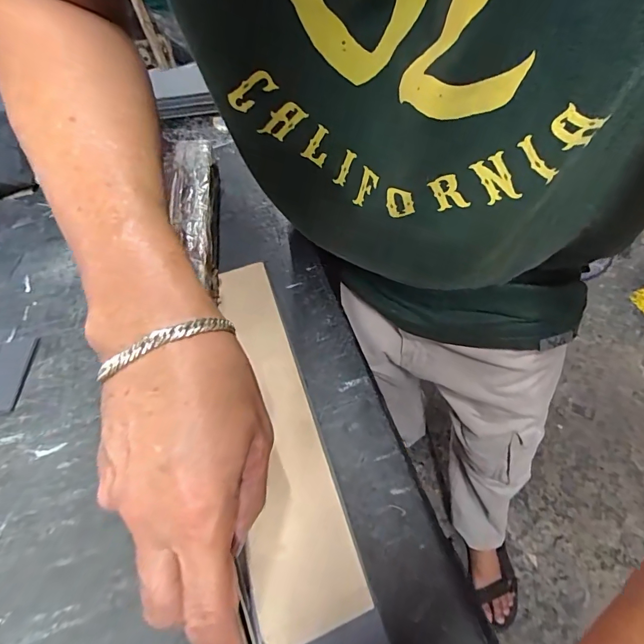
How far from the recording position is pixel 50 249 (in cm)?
44.1

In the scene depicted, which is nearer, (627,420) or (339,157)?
(339,157)

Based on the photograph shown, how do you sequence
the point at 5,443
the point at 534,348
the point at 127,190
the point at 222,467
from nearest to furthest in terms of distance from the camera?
the point at 222,467, the point at 127,190, the point at 5,443, the point at 534,348

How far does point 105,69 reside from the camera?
23.8 cm

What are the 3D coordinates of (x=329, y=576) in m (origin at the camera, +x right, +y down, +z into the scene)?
(0.007, 0.143, 0.250)

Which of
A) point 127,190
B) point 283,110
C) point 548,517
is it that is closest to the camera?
point 127,190

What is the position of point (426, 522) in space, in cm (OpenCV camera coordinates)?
(6.7, 12.0, 25.7)

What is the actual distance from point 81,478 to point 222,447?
17.1 cm

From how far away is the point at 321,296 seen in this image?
0.362 meters

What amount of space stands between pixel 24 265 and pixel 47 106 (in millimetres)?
257

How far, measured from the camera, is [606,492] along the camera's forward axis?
3.333 feet

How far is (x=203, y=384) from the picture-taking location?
0.650ft

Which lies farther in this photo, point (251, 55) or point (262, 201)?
point (262, 201)

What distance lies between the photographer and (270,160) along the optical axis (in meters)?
0.285

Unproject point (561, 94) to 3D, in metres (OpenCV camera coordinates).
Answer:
(0.106, -0.100, 0.157)

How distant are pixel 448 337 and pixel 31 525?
383 mm

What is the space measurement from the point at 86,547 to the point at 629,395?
136.6 cm

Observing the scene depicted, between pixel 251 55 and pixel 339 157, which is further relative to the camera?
pixel 339 157

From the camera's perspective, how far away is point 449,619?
9.16 inches

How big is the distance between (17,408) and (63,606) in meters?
0.149

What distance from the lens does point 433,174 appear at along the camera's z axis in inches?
8.64

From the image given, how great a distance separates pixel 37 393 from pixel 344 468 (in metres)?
0.251

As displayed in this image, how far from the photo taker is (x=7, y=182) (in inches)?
20.35
